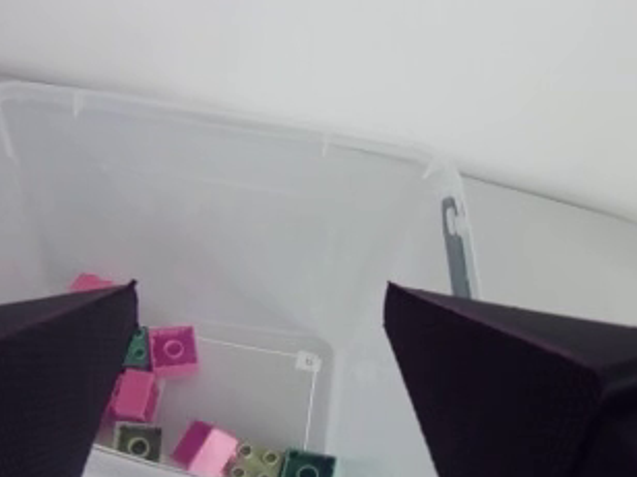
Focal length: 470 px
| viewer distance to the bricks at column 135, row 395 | 27.2 centimeters |
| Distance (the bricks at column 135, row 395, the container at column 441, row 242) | 20.5 centimeters |
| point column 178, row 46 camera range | 47.5 centimeters |
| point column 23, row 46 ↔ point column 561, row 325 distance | 66.2 centimeters |
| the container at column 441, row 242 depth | 22.6 centimeters |
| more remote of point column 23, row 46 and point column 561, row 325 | point column 23, row 46 |
